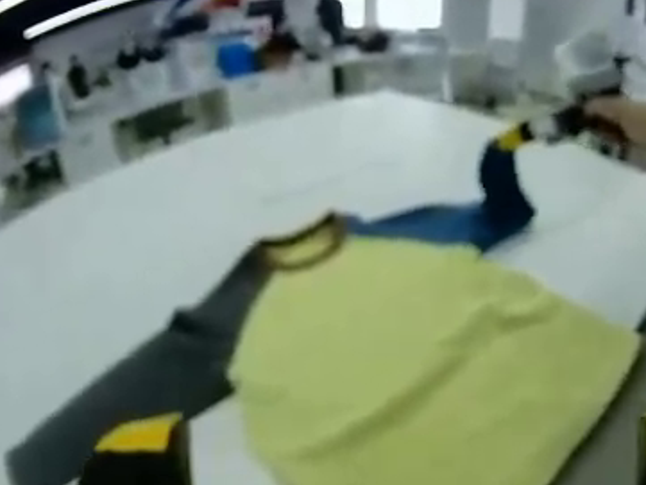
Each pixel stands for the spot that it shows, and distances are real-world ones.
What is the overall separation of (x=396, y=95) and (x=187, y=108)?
245.8cm

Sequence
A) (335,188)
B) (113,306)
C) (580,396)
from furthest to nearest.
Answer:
(335,188), (113,306), (580,396)

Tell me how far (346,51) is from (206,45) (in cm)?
130.2

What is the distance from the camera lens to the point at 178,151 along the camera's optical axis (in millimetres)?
1040

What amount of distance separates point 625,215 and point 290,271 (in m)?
0.571

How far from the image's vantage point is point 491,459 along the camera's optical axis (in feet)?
0.798

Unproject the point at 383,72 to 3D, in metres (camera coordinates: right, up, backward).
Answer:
(0.411, 1.305, -2.696)

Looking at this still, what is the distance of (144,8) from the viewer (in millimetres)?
4411

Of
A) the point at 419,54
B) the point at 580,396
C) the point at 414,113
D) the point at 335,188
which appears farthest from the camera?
the point at 419,54

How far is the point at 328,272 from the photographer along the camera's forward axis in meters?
0.478

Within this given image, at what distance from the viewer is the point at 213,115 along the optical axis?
8.925ft

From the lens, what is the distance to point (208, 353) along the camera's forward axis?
0.387m

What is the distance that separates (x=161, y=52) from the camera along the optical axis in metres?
4.774

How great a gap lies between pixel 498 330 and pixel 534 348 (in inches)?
1.69

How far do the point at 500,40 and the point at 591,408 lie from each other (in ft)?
13.895

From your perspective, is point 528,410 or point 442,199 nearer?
point 528,410

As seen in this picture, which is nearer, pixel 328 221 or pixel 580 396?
pixel 580 396

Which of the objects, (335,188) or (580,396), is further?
(335,188)

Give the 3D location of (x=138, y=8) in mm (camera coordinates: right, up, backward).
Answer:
(-2963, 3410, -4401)

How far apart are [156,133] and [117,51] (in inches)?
114.55

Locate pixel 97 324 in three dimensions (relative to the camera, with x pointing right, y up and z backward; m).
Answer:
(-0.317, -0.103, -0.450)

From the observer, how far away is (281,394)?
0.328 meters

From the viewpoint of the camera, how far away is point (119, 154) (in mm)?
2168
